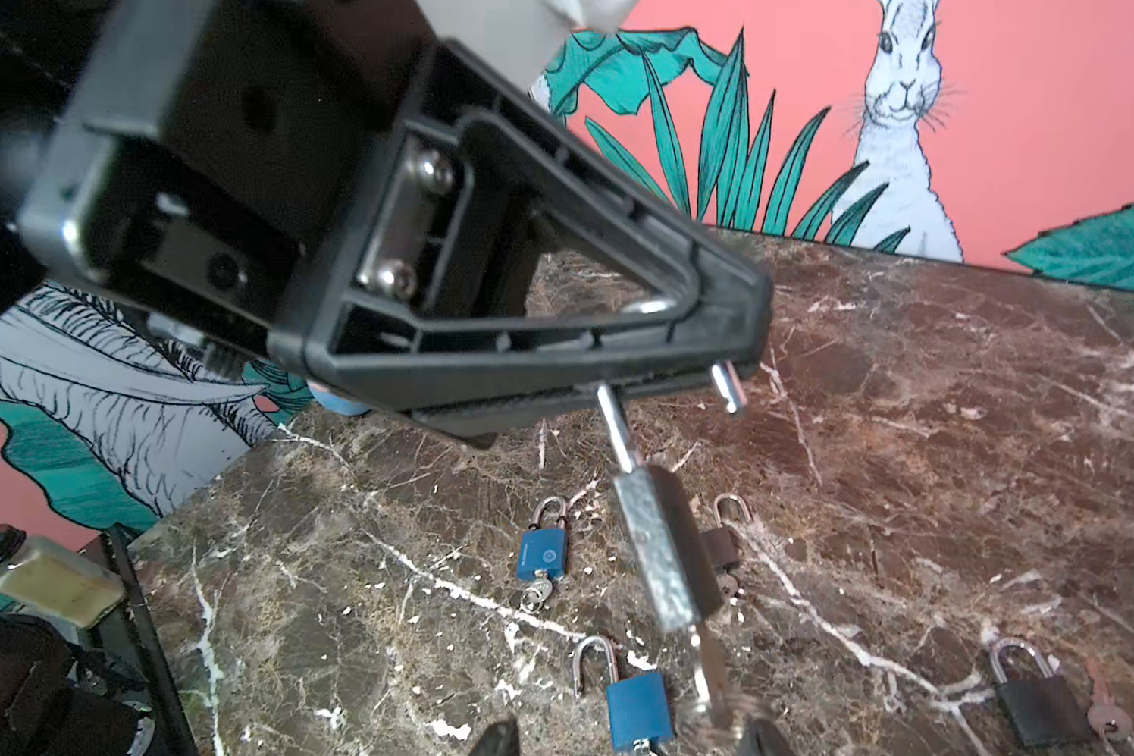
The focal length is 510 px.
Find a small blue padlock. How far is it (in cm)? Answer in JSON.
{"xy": [637, 702], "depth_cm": 30.9}
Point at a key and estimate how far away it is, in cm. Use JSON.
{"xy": [1112, 725], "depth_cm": 25.5}
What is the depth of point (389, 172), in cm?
9.4
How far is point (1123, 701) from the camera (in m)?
0.262
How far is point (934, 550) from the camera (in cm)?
33.3
